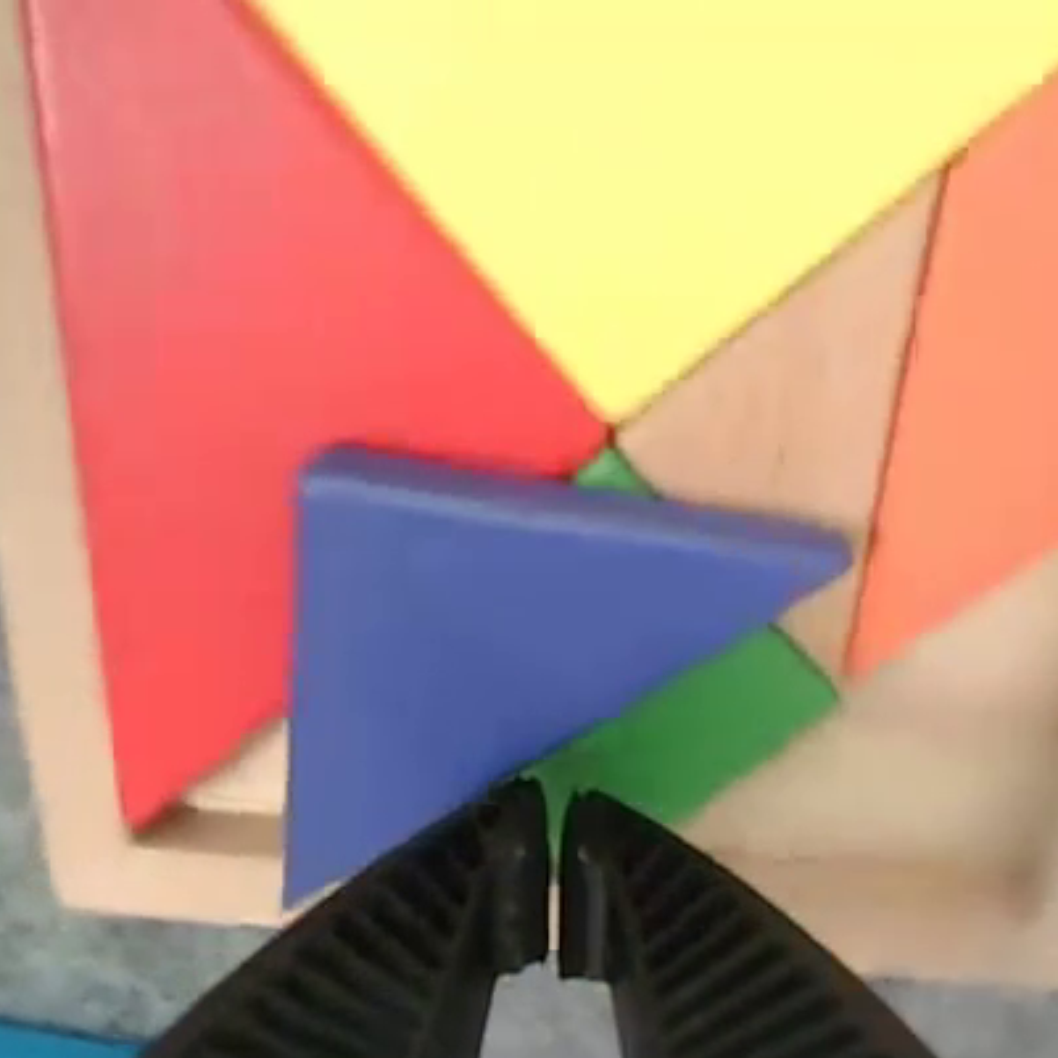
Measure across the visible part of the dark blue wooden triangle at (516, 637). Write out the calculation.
Physical size ≈ 3.4 cm
Endpoints: (409, 457), (574, 736)
Apparent size = sqrt((574 - 409)^2 + (736 - 457)^2) = 324 px
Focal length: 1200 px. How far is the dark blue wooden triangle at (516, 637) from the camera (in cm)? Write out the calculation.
Depth = focal length * physical size / apparent size = 1200 * 3.4 / 324 = 12.6 cm
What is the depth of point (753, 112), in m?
0.10
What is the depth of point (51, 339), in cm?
11.1
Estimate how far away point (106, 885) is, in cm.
14.0
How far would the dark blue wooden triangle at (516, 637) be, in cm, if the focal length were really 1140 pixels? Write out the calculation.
Depth = focal length * physical size / apparent size = 1140 * 3.4 / 324 = 12.0 cm
